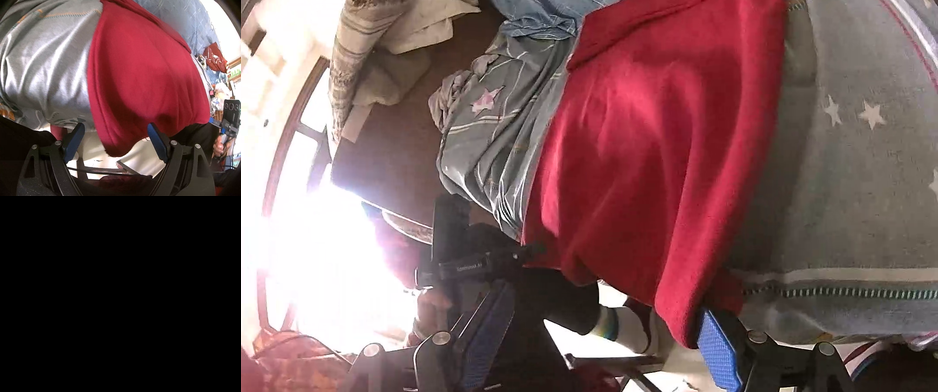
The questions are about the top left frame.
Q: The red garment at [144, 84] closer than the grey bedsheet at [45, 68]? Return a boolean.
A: false
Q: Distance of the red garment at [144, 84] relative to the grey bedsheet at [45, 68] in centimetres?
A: approximately 11.3 cm
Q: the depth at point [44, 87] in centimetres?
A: approximately 6.9 cm
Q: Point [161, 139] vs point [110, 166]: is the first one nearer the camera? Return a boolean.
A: true
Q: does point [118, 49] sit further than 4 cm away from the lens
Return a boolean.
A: true
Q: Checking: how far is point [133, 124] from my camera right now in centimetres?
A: approximately 11.6 cm
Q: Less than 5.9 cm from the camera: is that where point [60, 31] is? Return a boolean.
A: false
